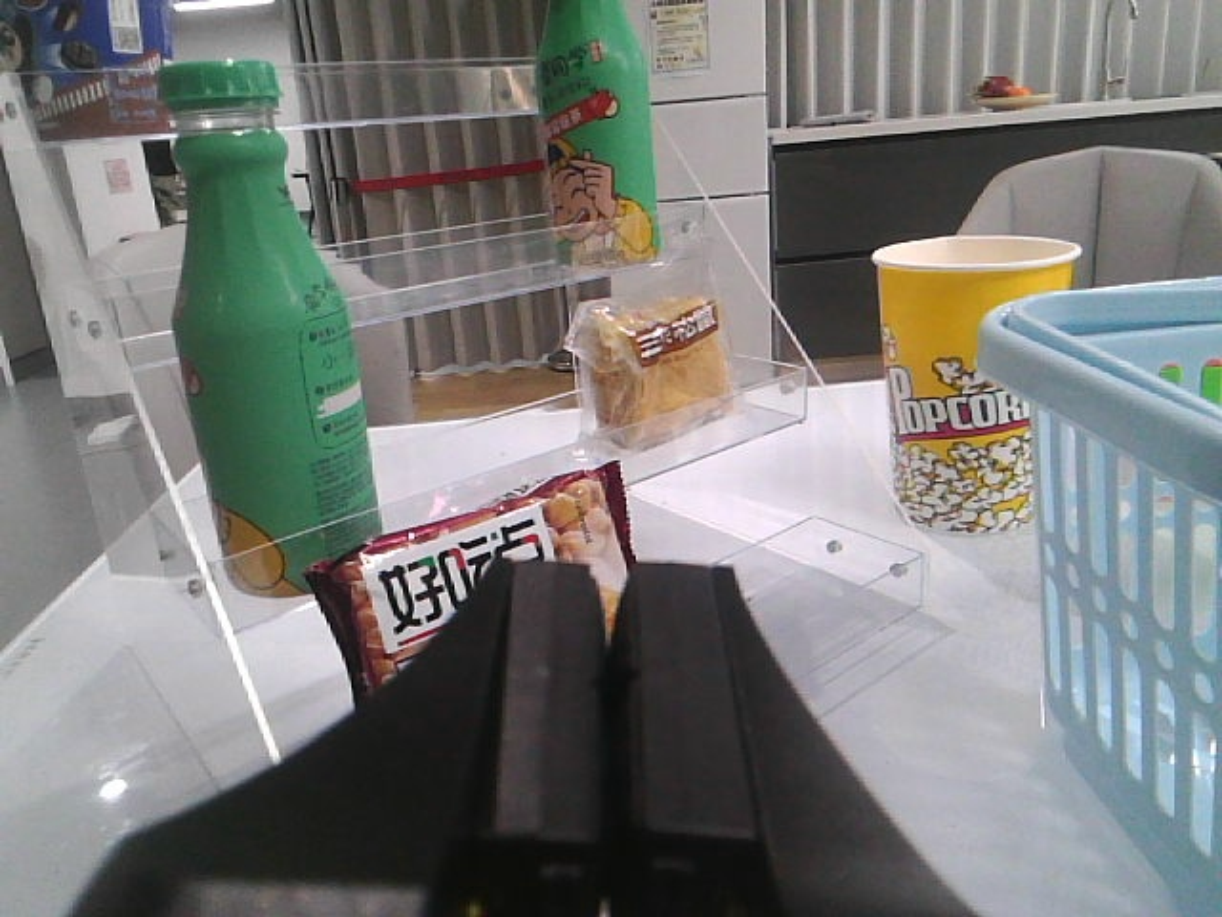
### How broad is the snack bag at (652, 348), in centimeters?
8.3 cm

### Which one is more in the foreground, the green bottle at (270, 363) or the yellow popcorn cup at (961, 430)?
the green bottle

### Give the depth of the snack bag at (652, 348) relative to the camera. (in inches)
19.0 in

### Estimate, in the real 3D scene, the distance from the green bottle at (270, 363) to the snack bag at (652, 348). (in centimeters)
19.9 cm

